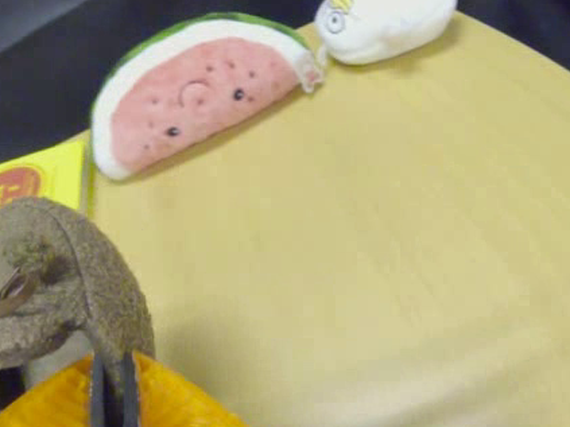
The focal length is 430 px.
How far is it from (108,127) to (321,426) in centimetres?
43.6

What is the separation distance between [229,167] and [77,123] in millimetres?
437

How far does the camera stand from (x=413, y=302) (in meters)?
0.334

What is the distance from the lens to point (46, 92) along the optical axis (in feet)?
2.256

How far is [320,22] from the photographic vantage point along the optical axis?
1.744 ft

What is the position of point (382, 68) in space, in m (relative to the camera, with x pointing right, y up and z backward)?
(0.145, 0.216, -0.557)

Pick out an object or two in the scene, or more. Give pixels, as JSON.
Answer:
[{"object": "brown shoe", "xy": [53, 283]}]

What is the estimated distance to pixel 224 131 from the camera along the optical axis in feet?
1.856

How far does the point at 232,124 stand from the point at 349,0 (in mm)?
241

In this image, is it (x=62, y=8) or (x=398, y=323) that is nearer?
(x=398, y=323)

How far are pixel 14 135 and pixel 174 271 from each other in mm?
575

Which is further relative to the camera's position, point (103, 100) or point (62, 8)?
point (62, 8)

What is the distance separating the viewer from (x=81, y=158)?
21.25 inches

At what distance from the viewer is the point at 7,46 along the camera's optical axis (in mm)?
596

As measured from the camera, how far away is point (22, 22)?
577 millimetres

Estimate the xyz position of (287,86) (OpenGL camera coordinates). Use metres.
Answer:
(0.009, 0.178, -0.526)

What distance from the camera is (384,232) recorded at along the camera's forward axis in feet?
1.280

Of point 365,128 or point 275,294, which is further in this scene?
point 365,128
